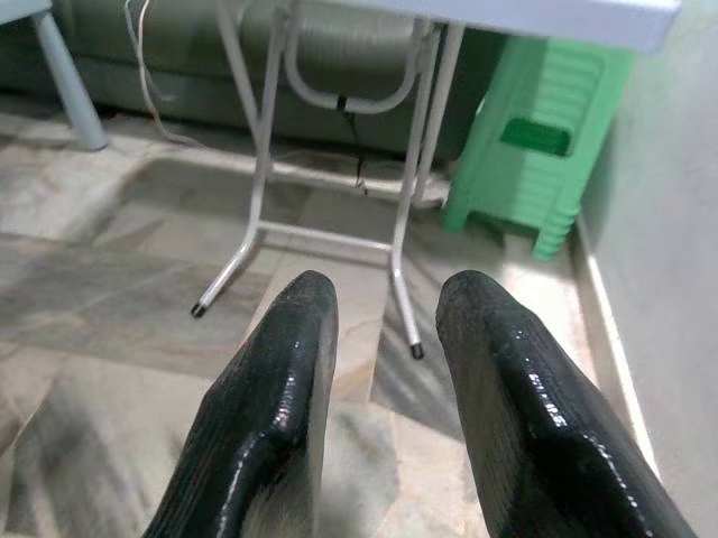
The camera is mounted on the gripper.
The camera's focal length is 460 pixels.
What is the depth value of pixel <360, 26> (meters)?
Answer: Approx. 1.222m.
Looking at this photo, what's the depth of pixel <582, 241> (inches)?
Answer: Approx. 46.5in.
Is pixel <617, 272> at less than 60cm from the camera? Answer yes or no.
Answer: No.
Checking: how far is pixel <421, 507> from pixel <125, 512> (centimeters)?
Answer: Approx. 48.8cm.
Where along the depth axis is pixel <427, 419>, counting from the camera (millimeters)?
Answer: Approx. 872mm.
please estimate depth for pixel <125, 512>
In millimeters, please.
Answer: Approx. 736mm.
